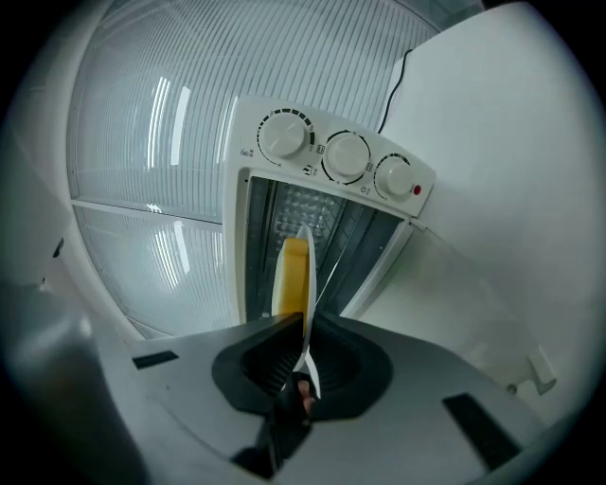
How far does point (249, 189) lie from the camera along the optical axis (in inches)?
5.80

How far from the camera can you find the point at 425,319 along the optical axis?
0.14 metres

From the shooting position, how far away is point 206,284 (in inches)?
22.13

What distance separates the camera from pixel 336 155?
0.12 m

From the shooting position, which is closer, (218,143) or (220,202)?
(218,143)

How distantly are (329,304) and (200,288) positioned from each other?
0.60m

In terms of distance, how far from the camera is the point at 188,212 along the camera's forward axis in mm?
403

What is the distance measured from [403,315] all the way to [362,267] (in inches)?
4.54

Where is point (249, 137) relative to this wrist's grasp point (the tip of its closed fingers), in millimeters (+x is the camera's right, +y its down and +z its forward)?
(-45, -149, 4)

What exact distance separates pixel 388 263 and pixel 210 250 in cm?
55.9

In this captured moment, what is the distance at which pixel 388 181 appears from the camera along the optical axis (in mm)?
140

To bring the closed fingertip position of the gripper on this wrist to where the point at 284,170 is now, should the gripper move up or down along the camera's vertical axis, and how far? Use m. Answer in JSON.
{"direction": "up", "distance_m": 0.123}

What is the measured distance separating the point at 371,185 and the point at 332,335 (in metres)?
0.15

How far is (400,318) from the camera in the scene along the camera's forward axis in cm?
18.4

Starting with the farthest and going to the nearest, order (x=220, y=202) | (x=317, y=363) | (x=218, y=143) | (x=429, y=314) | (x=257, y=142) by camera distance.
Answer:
(x=220, y=202) > (x=218, y=143) > (x=429, y=314) > (x=257, y=142) > (x=317, y=363)

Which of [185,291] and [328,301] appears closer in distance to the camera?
[328,301]

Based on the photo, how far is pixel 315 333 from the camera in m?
0.09

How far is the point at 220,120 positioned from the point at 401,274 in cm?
55.6

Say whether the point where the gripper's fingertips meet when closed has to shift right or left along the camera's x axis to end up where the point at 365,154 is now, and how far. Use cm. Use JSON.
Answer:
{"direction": "right", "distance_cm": 6.7}

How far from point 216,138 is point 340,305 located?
1.812 ft

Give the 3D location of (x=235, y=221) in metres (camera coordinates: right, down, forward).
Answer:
(-0.079, -0.023, 0.153)

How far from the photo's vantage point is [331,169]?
134 millimetres

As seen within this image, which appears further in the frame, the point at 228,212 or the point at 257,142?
the point at 228,212

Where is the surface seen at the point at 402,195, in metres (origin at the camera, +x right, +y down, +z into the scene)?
(0.123, -0.058, 0.155)

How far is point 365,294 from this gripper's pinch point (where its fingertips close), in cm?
20.0

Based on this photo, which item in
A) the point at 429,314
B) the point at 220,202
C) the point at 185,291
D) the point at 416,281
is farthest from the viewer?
the point at 185,291

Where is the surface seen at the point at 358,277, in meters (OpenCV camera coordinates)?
(0.108, 0.072, 0.274)
